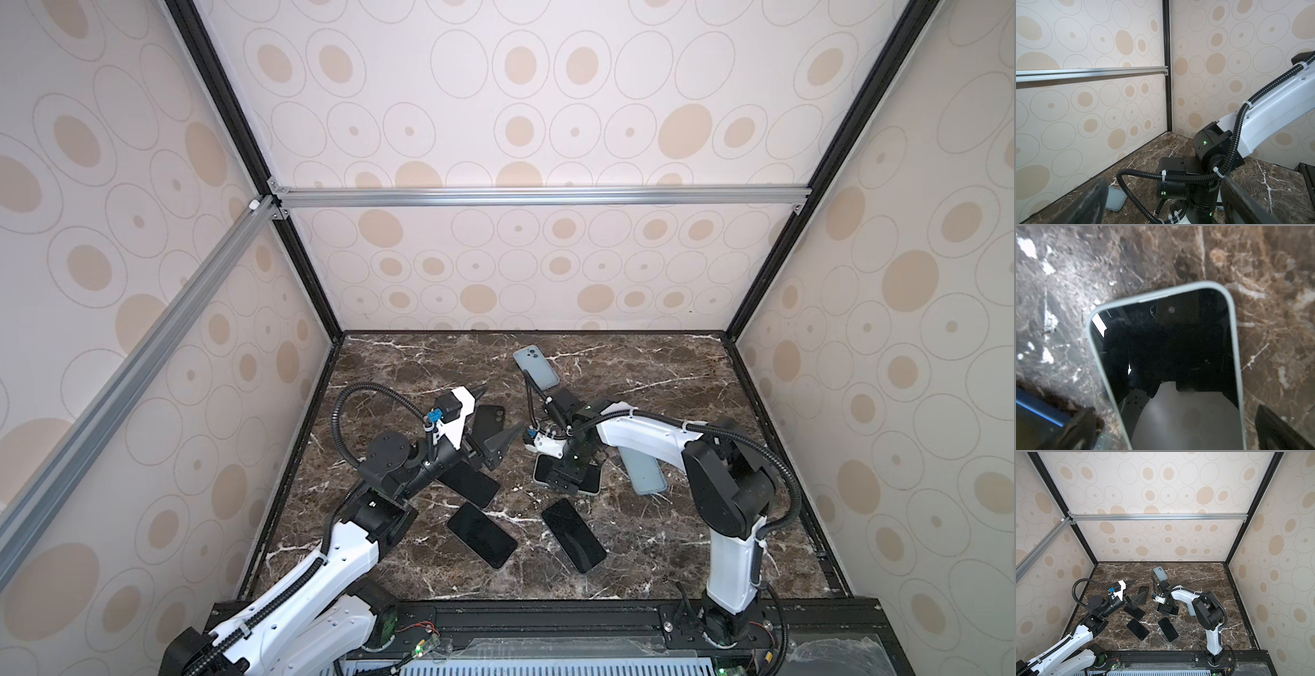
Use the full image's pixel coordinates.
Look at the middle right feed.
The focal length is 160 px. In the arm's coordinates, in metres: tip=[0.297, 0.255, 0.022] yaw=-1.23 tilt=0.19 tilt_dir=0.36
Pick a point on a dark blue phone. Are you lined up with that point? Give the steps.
Dark blue phone: pixel (1016, 418)
Where the gripper would land: (1173, 400)
Offset right in the picture ≈ -0.094 m
Offset up in the picture ≈ -0.005 m
Picture right, in the arm's axes = (cos(yaw), sin(yaw)) = (cos(-1.23), sin(-1.23)) = (0.334, -0.942)
Picture up, in the arm's axes = (-sin(yaw), cos(yaw)) = (0.942, 0.334)
Move = offset right · picture right + offset up · picture up = -0.094 · (0.334, -0.942) + (-0.005) · (0.942, 0.334) = (-0.036, 0.087) m
Goal = tip + move = (0.297, 0.255) + (-0.036, 0.087) = (0.261, 0.342) m
Length of the move = √((-0.036)² + 0.087²) = 0.094 m
Lined up (within 0.02 m)? 0.094 ≥ 0.02, so no
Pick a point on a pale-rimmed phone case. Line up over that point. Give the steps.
Pale-rimmed phone case: pixel (1168, 366)
Where the gripper would land: (1173, 400)
Offset right in the picture ≈ -0.002 m
Offset up in the picture ≈ 0.024 m
Picture right, in the arm's axes = (cos(yaw), sin(yaw)) = (cos(-1.23), sin(-1.23)) = (0.334, -0.942)
Picture up, in the arm's axes = (-sin(yaw), cos(yaw)) = (0.942, 0.334)
Move = offset right · picture right + offset up · picture up = -0.002 · (0.334, -0.942) + 0.024 · (0.942, 0.334) = (0.022, 0.010) m
Goal = tip + move = (0.297, 0.255) + (0.022, 0.010) = (0.319, 0.265) m
Length of the move = √(0.022² + 0.010²) = 0.024 m
Lined up to begin with (within 0.02 m)? 0.024 ≥ 0.02, so no
